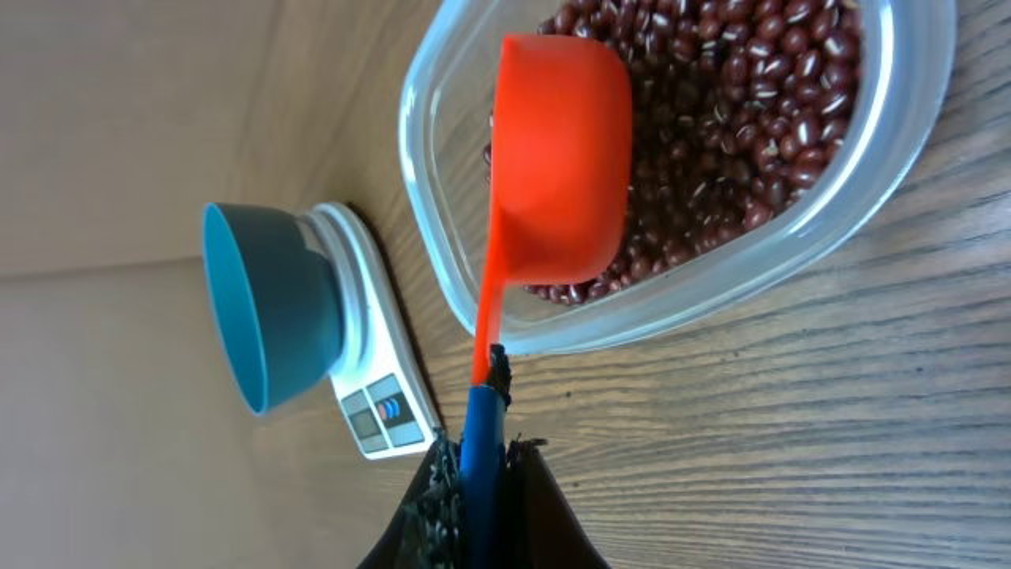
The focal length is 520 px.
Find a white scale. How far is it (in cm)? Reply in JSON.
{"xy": [381, 392], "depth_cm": 40.6}
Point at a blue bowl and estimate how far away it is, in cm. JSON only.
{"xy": [272, 285], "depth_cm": 33.9}
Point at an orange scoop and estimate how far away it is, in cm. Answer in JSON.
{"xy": [563, 94], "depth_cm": 11.7}
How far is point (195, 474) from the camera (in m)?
1.00
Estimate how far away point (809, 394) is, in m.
0.17
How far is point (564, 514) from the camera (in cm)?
6.6
